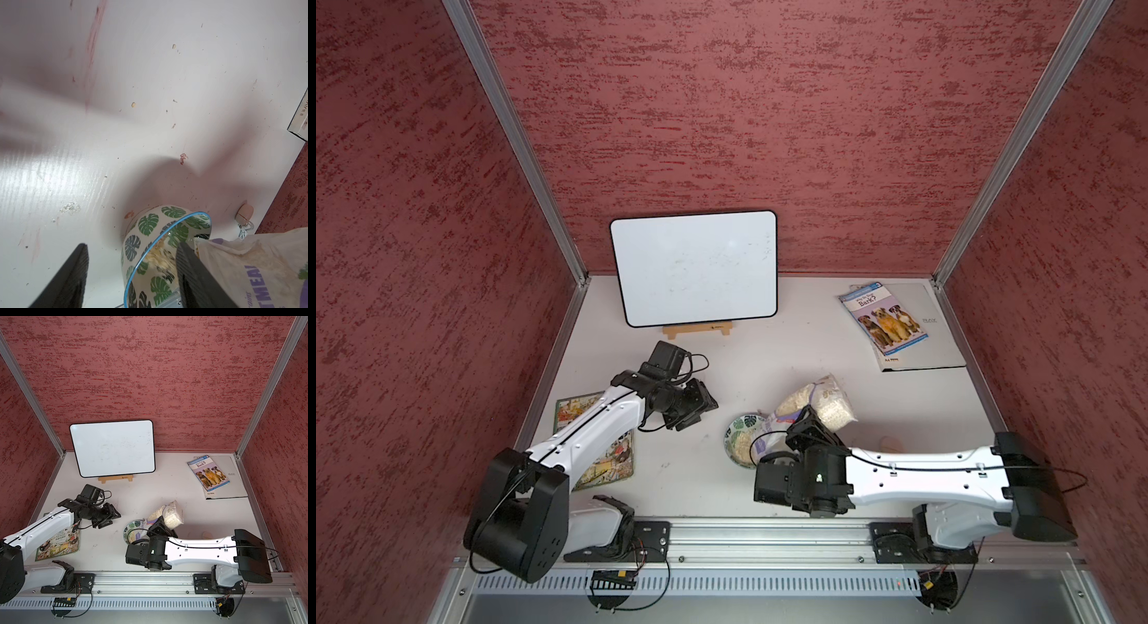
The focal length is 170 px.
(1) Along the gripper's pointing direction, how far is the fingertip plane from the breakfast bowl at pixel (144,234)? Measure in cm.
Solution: 4.8
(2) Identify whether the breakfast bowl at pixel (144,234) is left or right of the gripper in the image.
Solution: right
